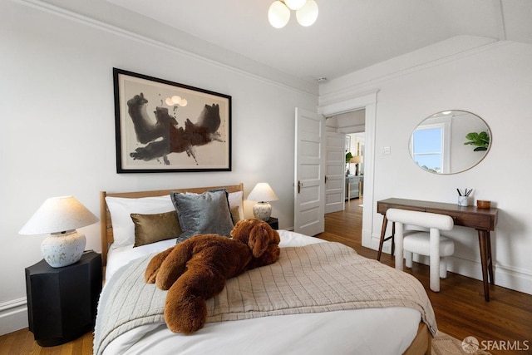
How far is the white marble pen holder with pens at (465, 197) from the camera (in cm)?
239.6
